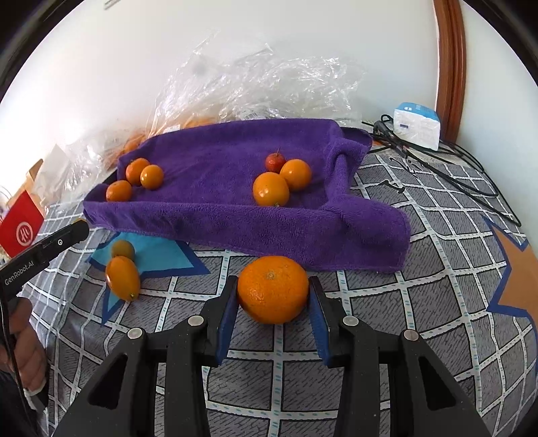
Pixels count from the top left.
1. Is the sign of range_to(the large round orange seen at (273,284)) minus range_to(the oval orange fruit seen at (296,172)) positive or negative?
negative
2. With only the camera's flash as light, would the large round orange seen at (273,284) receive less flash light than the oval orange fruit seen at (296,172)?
no
